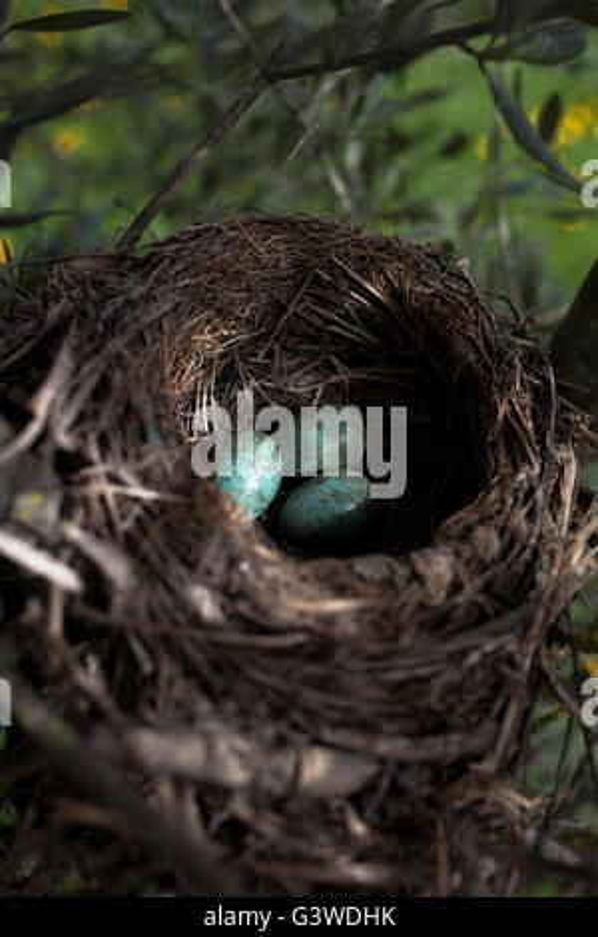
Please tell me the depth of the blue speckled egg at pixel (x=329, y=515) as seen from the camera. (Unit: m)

0.410m.

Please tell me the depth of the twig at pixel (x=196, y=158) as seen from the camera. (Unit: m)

0.400m.

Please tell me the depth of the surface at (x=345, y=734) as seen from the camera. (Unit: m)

0.304m.

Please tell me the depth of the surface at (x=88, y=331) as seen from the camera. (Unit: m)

0.352m.

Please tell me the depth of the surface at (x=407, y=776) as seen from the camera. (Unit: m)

0.310m.

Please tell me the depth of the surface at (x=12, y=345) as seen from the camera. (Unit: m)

0.357m.

